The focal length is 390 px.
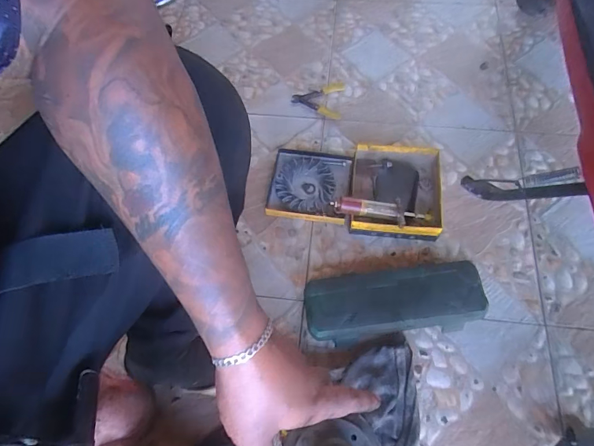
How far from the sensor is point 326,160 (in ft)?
2.52

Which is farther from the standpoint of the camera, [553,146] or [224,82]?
[553,146]

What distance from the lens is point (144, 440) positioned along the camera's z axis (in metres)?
0.59

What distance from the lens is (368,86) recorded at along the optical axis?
86.5 cm

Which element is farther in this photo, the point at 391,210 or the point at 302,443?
the point at 391,210

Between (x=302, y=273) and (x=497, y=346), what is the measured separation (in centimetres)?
34.0

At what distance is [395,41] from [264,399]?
89.0cm

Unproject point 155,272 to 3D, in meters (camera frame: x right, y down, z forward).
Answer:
(-0.142, 0.050, 0.391)

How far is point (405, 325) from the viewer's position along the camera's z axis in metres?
0.61

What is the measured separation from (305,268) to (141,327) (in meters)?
0.31

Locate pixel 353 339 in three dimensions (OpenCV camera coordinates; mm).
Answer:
(90, 187, 621)

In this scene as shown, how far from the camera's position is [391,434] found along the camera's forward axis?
572 millimetres

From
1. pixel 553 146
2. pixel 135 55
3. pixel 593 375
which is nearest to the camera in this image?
pixel 135 55

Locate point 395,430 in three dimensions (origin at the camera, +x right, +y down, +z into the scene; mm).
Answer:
(145, 303, 567)

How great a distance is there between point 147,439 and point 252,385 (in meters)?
0.45

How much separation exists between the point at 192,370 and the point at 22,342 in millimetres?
284

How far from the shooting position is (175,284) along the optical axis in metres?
0.25

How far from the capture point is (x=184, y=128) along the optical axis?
9.31 inches

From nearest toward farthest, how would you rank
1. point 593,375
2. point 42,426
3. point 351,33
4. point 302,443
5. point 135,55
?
point 135,55
point 42,426
point 302,443
point 593,375
point 351,33

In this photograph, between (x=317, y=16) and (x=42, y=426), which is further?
(x=317, y=16)

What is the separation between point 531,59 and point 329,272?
27.22 inches

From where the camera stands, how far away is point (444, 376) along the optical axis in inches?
23.92

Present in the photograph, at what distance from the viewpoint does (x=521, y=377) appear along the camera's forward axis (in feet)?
1.97
